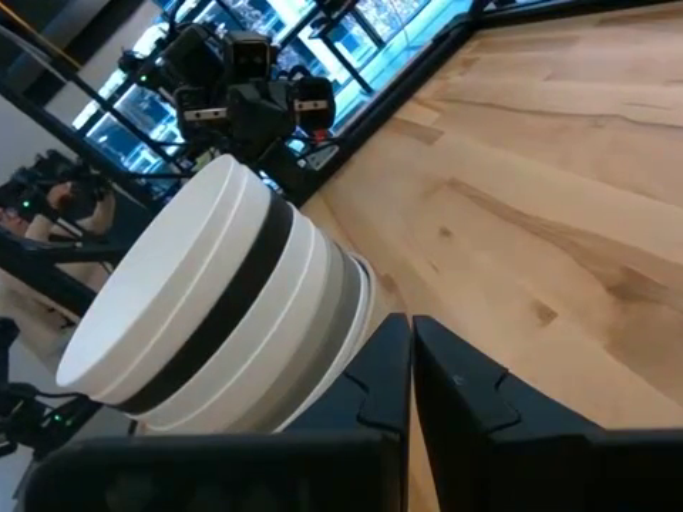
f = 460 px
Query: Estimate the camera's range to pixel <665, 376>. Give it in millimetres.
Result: ~195 millimetres
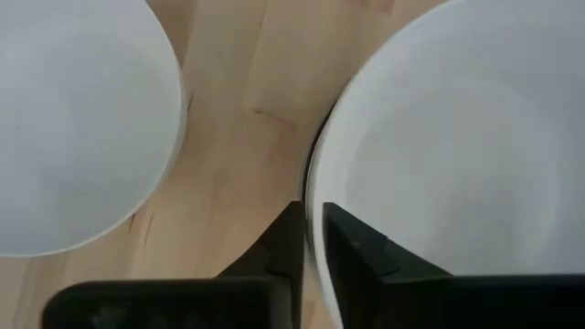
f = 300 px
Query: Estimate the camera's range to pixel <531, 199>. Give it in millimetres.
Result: ~140 millimetres
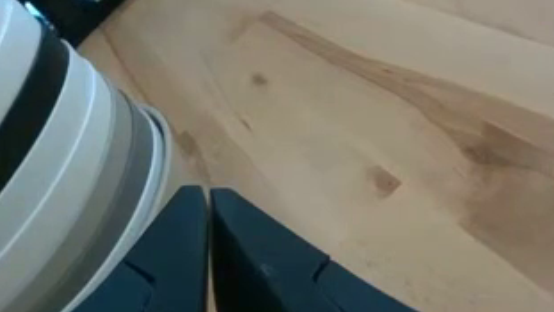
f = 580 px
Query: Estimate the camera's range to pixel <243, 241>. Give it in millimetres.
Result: ~84 millimetres
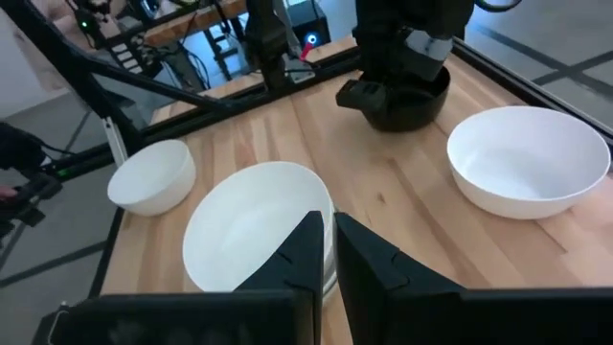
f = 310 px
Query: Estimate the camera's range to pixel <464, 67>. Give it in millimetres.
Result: ~605 millimetres
